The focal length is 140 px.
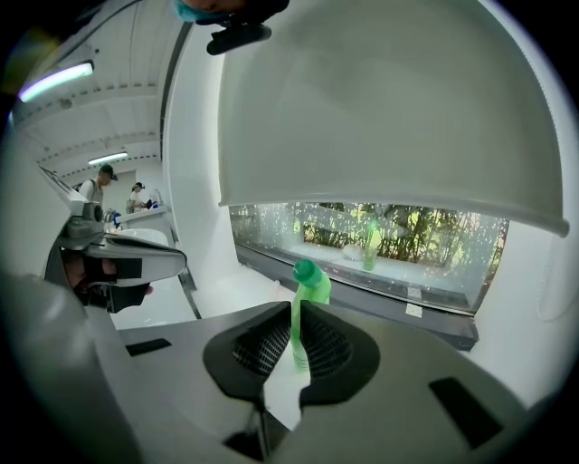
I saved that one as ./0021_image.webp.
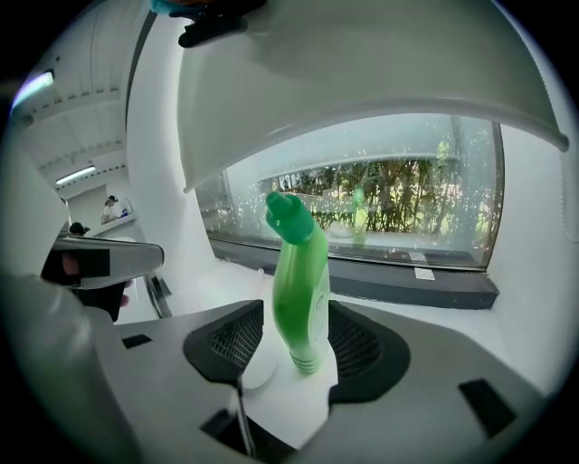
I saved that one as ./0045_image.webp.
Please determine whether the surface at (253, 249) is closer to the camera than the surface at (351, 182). Nope.
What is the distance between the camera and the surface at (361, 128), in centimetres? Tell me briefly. I'd say 29.6 cm.
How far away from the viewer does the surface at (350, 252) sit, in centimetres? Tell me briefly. Depth: 34.6 cm.
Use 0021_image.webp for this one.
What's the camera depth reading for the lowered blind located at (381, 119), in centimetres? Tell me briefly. Around 12.7 cm.
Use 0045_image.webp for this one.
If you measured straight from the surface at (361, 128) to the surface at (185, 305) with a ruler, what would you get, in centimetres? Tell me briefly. Close to 71.4 cm.
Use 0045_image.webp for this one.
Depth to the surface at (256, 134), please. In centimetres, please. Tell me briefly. Around 18.7 cm.
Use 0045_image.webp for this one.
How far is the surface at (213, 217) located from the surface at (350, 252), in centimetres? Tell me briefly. Around 75.0 cm, point to point.
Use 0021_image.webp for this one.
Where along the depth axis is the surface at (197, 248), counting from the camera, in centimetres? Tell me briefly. The camera is 46.9 cm from the surface at (197, 248).
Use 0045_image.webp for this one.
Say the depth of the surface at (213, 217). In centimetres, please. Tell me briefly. Depth: 75.0 cm.
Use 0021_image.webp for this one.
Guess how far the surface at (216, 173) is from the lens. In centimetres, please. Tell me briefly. Looks like 47.4 cm.
